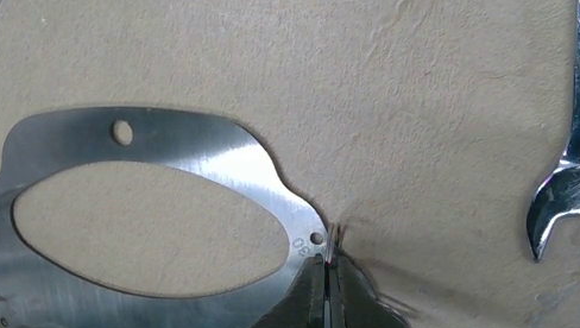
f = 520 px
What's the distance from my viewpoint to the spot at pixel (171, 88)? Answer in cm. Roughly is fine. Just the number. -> 17
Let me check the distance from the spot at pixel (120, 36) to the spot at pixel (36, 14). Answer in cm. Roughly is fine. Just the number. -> 3
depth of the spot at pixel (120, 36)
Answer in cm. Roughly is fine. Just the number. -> 17
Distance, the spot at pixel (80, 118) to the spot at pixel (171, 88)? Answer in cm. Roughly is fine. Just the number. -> 4
